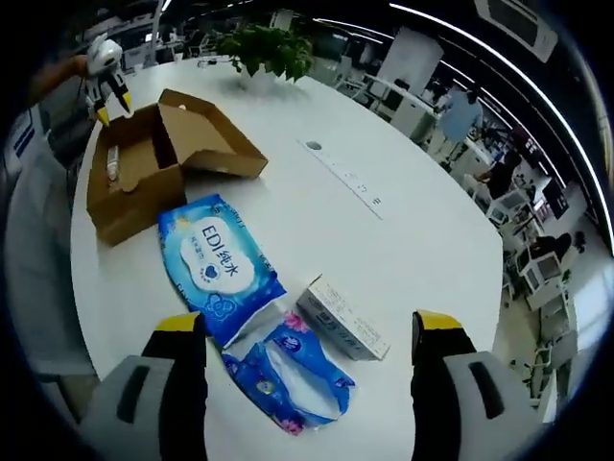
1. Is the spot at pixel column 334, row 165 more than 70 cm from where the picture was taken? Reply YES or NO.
NO
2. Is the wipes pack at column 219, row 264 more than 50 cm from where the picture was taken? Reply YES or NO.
NO
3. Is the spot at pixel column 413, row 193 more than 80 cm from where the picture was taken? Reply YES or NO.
NO
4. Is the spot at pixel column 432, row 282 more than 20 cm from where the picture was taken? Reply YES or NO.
YES
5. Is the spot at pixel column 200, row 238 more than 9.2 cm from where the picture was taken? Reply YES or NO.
YES
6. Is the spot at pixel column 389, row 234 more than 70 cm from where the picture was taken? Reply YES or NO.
NO
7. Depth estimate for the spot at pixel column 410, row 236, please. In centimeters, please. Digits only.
39.2
